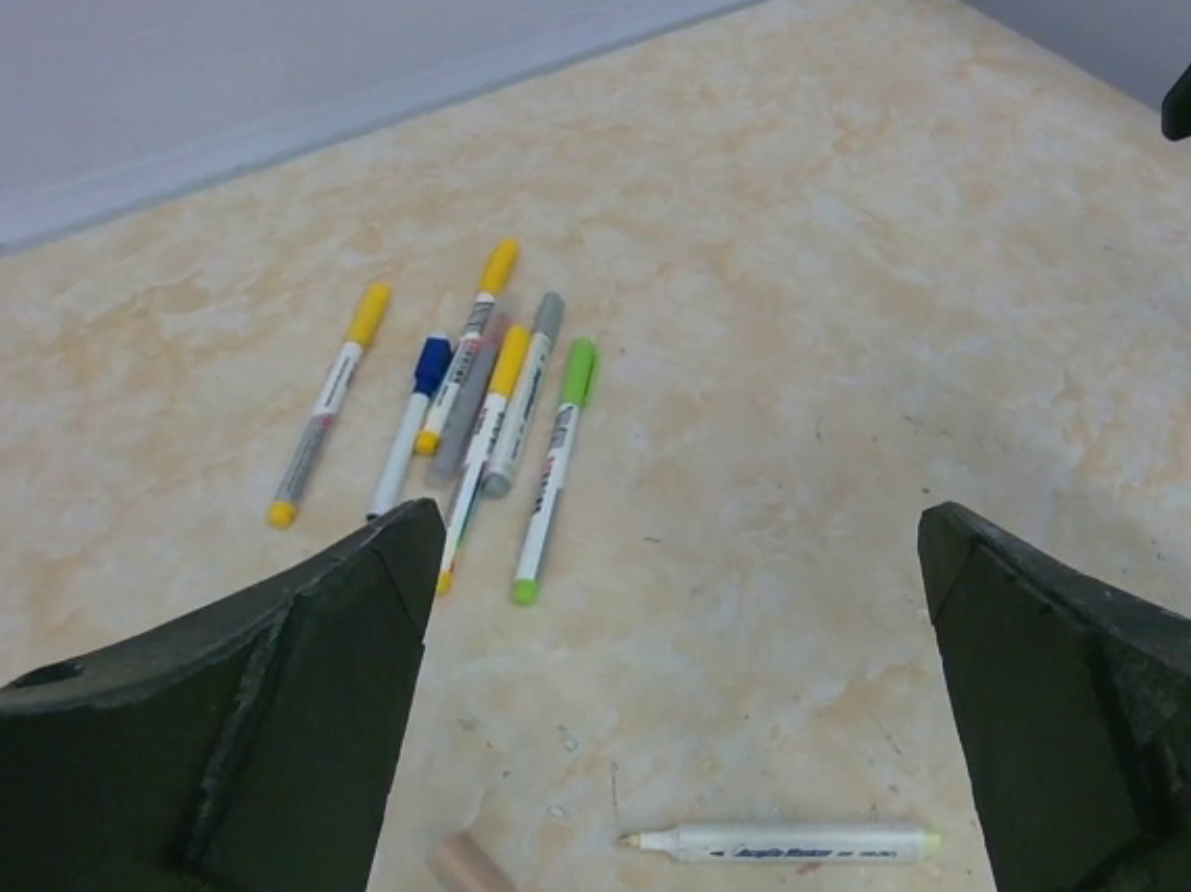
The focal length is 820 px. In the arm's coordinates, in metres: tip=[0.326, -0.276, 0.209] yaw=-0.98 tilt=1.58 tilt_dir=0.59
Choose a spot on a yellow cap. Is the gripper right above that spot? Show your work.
Yellow cap: at (372, 305)
Spot straight below the gripper: (664, 812)
Offset right in the image ≈ -0.156 m
Offset up in the image ≈ 0.232 m
Image right, in the arm's axes = (cos(yaw), sin(yaw)) = (cos(-0.98), sin(-0.98)) = (0.557, -0.830)
Image up, in the arm's axes = (-sin(yaw), cos(yaw)) = (0.830, 0.557)
Move = offset right * image right + offset up * image up = -0.156 * (0.557, -0.830) + 0.232 * (0.830, 0.557) = (0.106, 0.259) m
Target = tip + move = (0.326, -0.276) + (0.106, 0.259) = (0.432, -0.017) m
Distance to move = sqrt(0.106^2 + 0.259^2) = 0.280 m
Lined up (within 0.02 m)? 0.280 >= 0.02, so no
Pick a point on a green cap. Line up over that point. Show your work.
Green cap: at (580, 365)
Spot straight below the gripper: (664, 812)
Offset right in the image ≈ -0.046 m
Offset up in the image ≈ 0.199 m
Image right, in the arm's axes = (cos(yaw), sin(yaw)) = (cos(-0.98), sin(-0.98)) = (0.557, -0.830)
Image up, in the arm's axes = (-sin(yaw), cos(yaw)) = (0.830, 0.557)
Move = offset right * image right + offset up * image up = -0.046 * (0.557, -0.830) + 0.199 * (0.830, 0.557) = (0.140, 0.149) m
Target = tip + move = (0.326, -0.276) + (0.140, 0.149) = (0.466, -0.127) m
Distance to move = sqrt(0.140^2 + 0.149^2) = 0.204 m
Lined up before the move (within 0.02 m)? 0.204 >= 0.02, so no
